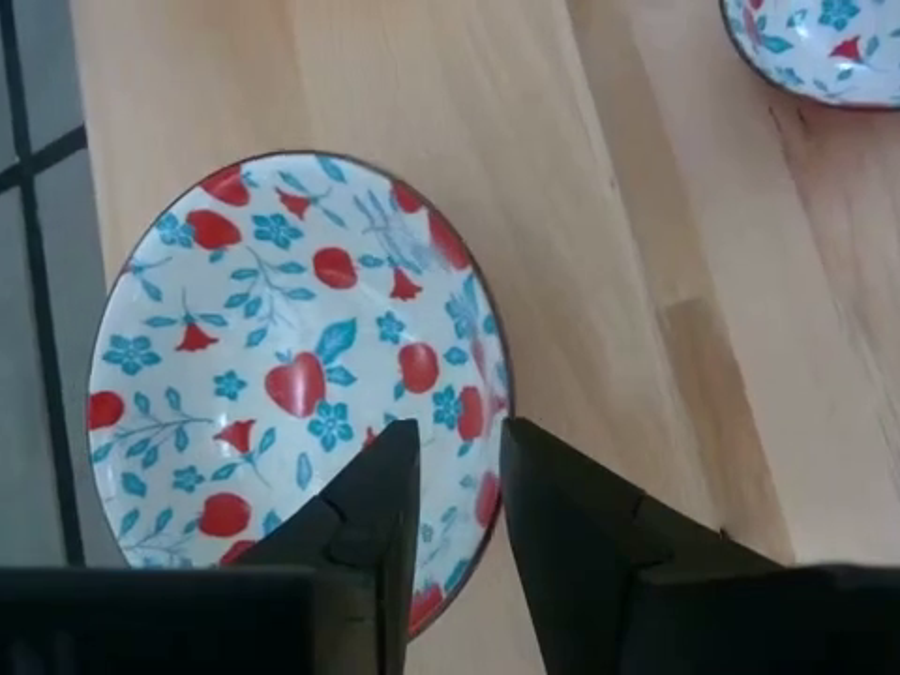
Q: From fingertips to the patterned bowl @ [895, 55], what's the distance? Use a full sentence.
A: The separation between the fingertips and the patterned bowl @ [895, 55] measures 27.5 centimetres.
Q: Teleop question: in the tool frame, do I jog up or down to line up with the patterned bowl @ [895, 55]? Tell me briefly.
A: The gripper should go up.
